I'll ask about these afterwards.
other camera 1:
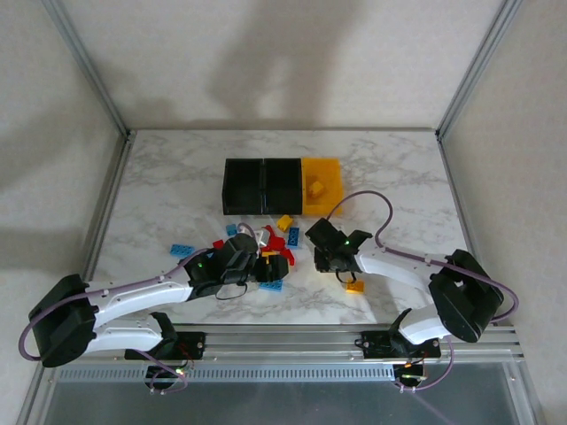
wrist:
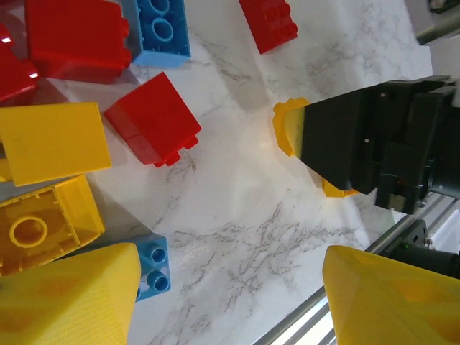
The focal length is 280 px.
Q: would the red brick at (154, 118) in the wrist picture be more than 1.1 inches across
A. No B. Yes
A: B
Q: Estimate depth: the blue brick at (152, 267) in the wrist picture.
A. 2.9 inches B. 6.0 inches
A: B
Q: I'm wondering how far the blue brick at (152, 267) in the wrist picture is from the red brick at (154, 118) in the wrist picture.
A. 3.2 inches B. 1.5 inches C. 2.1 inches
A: A
